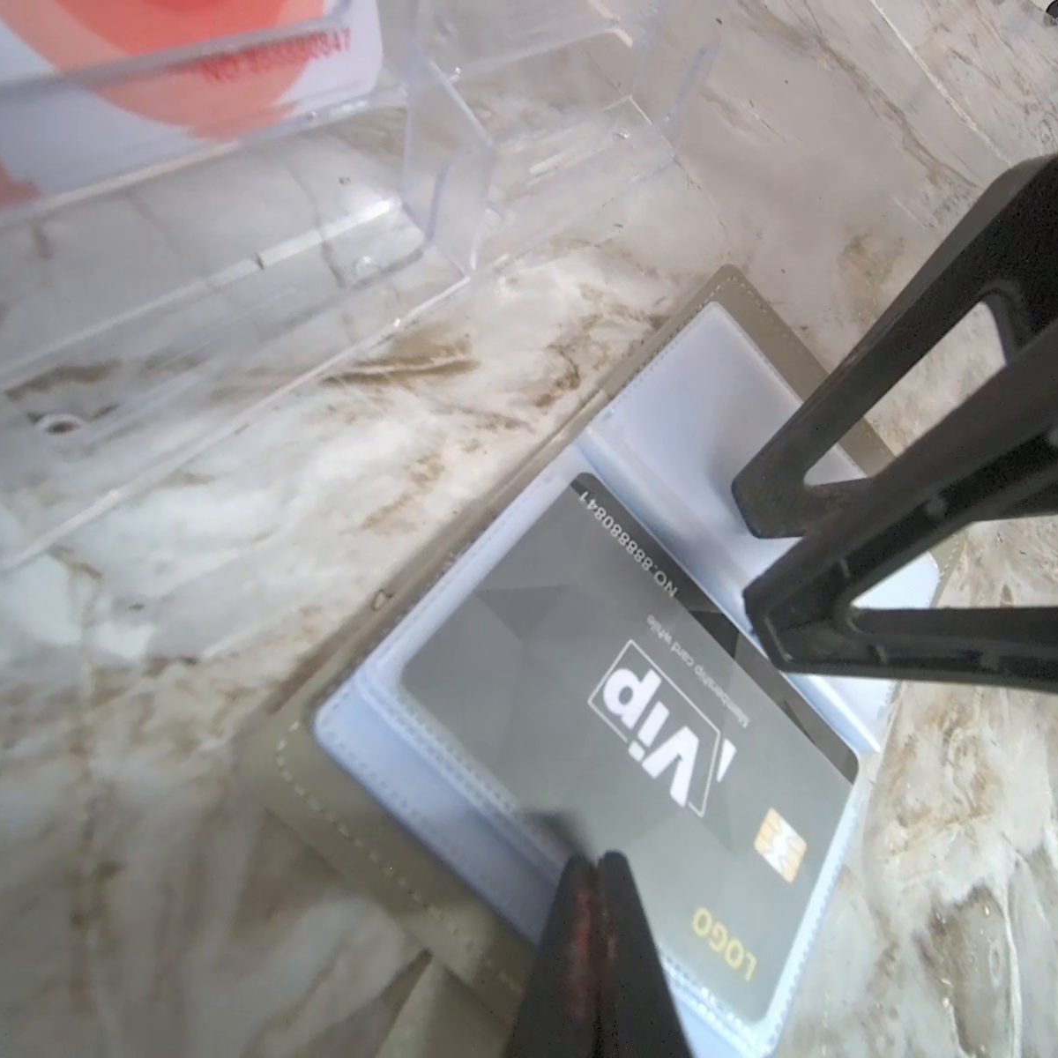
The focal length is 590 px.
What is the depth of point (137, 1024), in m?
0.07
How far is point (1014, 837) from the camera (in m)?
0.16
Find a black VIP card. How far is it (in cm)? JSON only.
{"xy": [590, 677], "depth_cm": 11.3}
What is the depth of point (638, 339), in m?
0.15
